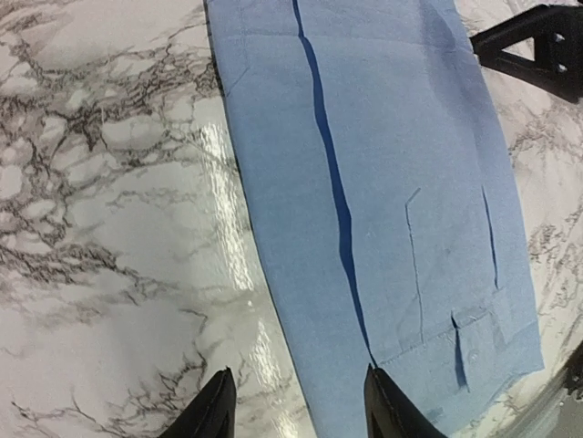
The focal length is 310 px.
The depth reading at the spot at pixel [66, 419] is 0.13 m.
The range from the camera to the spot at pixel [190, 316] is 0.16 m.
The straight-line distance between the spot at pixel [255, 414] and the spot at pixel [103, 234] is 0.15 m.
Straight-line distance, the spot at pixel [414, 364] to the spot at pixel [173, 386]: 0.17 m.
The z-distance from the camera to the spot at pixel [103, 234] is 0.15 m.
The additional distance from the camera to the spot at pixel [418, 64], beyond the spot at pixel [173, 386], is 0.08 m.
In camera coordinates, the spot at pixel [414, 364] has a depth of 0.21 m.
